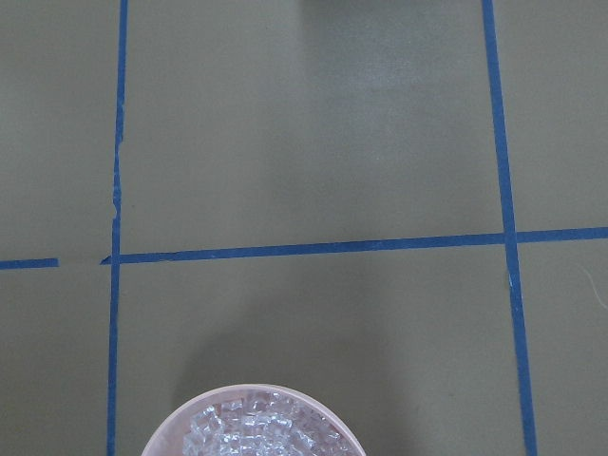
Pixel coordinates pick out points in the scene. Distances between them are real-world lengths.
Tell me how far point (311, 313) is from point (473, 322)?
0.151m

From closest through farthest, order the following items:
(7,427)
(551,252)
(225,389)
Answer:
(225,389) → (551,252) → (7,427)

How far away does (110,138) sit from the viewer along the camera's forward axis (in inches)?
19.77

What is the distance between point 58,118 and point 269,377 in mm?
388

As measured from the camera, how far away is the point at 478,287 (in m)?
0.405

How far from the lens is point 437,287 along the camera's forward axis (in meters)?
0.412

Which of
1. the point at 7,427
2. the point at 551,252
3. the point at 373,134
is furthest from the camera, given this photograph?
the point at 7,427

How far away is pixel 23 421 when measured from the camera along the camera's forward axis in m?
0.479

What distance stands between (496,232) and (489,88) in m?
0.140

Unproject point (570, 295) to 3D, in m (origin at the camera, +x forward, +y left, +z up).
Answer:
(0.389, -0.235, -0.062)

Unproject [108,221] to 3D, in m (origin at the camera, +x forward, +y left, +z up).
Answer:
(0.489, 0.219, 0.005)

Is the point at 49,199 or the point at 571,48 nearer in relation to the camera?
the point at 571,48

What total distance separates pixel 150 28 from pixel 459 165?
0.381 meters

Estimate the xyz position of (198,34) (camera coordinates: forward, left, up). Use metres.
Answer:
(0.496, 0.121, 0.217)

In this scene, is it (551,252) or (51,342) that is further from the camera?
(51,342)

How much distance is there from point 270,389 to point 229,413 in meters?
0.067

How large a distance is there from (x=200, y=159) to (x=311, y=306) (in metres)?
0.198

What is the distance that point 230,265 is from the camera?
1.492 ft

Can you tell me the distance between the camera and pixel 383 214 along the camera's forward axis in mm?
430

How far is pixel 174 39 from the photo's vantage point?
502mm

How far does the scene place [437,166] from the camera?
16.76 inches

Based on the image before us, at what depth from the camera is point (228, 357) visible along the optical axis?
0.443m

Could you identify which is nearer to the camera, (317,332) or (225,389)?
(225,389)
